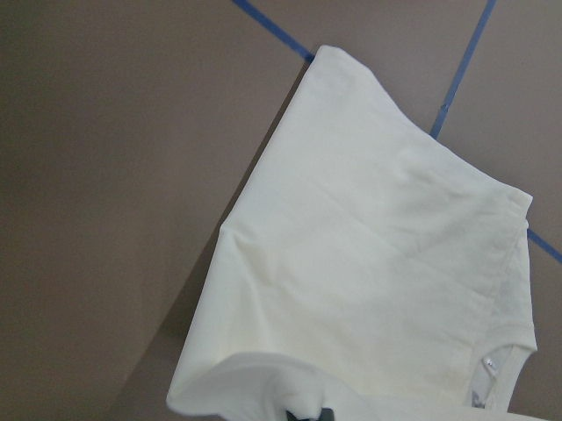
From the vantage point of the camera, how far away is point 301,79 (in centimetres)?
38.4

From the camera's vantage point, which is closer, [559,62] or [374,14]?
[374,14]

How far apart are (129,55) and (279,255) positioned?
0.20 m

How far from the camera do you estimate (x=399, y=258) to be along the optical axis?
396 millimetres

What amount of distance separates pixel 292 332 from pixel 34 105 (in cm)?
26.8

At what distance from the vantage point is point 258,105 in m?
0.36

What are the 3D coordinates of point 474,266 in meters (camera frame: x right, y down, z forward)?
(0.202, 0.056, 0.427)

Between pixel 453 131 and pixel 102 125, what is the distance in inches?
13.83

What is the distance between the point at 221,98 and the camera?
0.35 meters

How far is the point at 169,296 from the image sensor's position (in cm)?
31.8

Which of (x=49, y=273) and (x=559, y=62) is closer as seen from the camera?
(x=49, y=273)

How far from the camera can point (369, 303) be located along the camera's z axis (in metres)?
0.38

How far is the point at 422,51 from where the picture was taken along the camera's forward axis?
1.455 feet

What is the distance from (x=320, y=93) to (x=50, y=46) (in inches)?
8.95

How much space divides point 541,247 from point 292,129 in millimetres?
328

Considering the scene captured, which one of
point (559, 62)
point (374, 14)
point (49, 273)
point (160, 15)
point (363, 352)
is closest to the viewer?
point (49, 273)

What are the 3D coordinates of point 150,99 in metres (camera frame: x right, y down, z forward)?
(-0.106, -0.092, 0.331)

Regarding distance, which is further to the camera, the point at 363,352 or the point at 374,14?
the point at 374,14

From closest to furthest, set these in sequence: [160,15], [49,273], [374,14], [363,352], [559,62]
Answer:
[49,273] → [160,15] → [363,352] → [374,14] → [559,62]

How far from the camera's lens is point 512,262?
1.464ft

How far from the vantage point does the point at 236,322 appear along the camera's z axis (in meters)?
0.33

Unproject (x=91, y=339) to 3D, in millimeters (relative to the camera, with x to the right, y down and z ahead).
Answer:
(-137, 92, 295)

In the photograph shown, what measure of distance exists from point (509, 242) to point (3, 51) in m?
0.50
